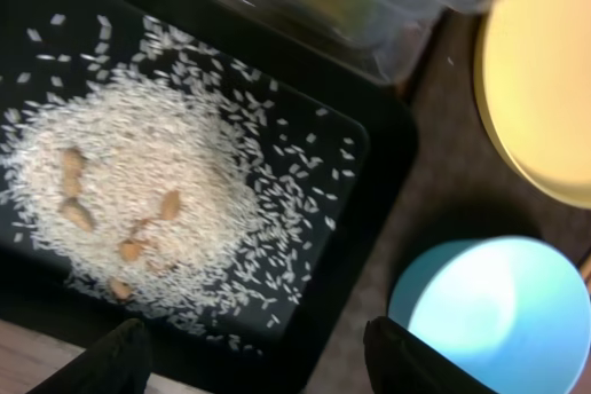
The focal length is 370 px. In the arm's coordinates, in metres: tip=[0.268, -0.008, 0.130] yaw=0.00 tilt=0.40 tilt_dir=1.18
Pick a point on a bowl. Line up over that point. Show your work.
Bowl: pixel (493, 299)
Spot straight below the gripper: (218, 241)
Offset right in the picture ~ 0.189 m
Offset up in the picture ~ -0.044 m
Picture right, in the arm's axes = (cos(yaw), sin(yaw)) = (cos(0.00), sin(0.00)) = (1.000, 0.000)
Picture up, in the arm's axes = (-sin(yaw), cos(yaw)) = (0.000, 1.000)
Move = offset right * picture right + offset up * picture up = 0.189 * (1.000, 0.000) + (-0.044) * (0.000, 1.000) = (0.189, -0.044) m
New position = tip + move = (0.268, -0.008) + (0.189, -0.044) = (0.457, -0.052) m
Distance to move = sqrt(0.189**2 + (-0.044)**2) = 0.194 m
Lined up before moving (within 0.02 m)? 0.194 >= 0.02, so no
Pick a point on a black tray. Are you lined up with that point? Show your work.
Black tray: pixel (1, 284)
Spot straight below the gripper: (218, 241)
Offset right in the picture ~ -0.122 m
Offset up in the picture ~ -0.021 m
Picture right, in the arm's axes = (cos(yaw), sin(yaw)) = (cos(0.00), sin(0.00)) = (1.000, 0.000)
Picture up, in the arm's axes = (-sin(yaw), cos(yaw)) = (0.000, 1.000)
Move = offset right * picture right + offset up * picture up = -0.122 * (1.000, 0.000) + (-0.021) * (0.000, 1.000) = (-0.122, -0.021) m
New position = tip + move = (0.268, -0.008) + (-0.122, -0.021) = (0.146, -0.029) m
Distance to move = sqrt((-0.122)**2 + (-0.021)**2) = 0.124 m
Lined up (within 0.02 m)? 0.124 >= 0.02, so no
